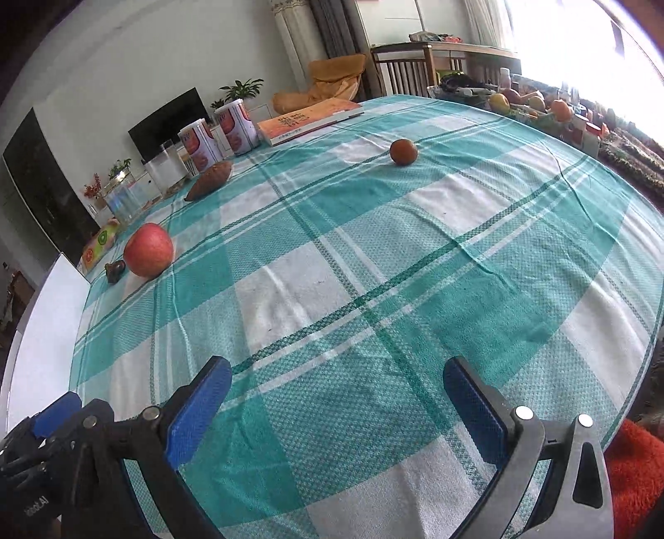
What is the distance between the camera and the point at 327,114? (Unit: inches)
17.1
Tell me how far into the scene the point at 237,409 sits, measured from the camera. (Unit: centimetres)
13.3
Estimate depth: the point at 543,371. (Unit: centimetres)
10.0
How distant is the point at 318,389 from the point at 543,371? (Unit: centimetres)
12.7
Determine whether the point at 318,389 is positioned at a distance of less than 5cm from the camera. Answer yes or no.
no
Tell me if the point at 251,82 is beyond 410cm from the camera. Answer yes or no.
no
